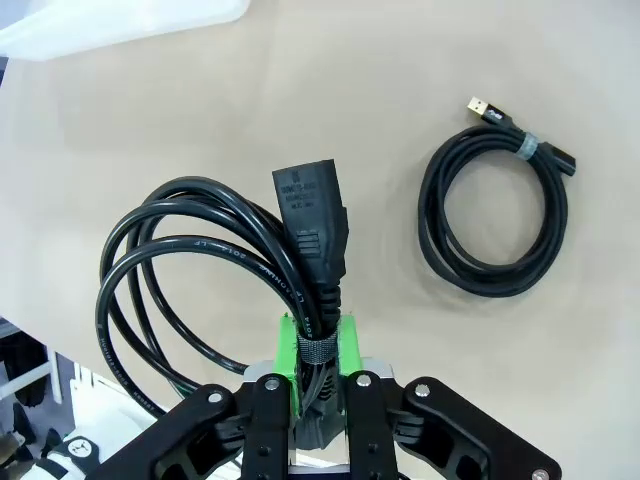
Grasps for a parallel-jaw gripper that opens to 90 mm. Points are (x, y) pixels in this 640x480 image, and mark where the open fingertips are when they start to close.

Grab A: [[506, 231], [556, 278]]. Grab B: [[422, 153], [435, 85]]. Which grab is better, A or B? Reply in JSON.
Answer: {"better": "A", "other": "finger_hits_object"}

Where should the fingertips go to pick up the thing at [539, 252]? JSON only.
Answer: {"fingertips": [[413, 159], [466, 188]]}

